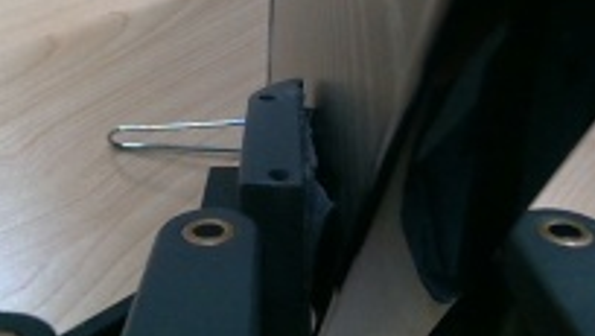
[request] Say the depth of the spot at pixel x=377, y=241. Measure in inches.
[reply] 2.9
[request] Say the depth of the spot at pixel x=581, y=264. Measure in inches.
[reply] 2.9
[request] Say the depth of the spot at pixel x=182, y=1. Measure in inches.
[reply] 13.7
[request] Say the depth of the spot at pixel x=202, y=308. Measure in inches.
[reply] 2.5
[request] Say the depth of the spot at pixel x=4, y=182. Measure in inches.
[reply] 10.1
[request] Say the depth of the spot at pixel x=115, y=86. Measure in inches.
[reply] 11.9
